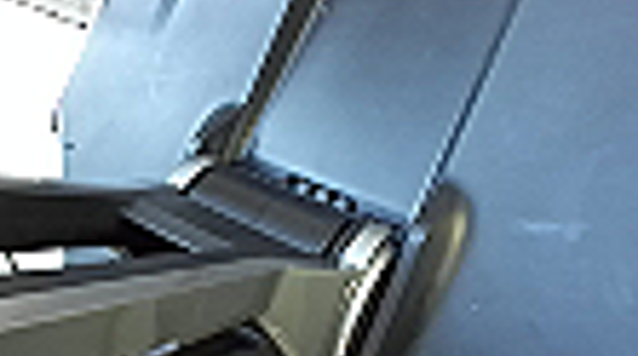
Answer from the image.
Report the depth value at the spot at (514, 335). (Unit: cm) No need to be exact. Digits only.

40

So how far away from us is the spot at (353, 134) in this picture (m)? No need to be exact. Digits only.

0.48

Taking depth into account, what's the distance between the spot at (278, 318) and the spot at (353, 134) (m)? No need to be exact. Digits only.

0.22

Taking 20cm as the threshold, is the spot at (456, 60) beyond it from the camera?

Yes.

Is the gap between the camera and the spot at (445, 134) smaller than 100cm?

Yes.

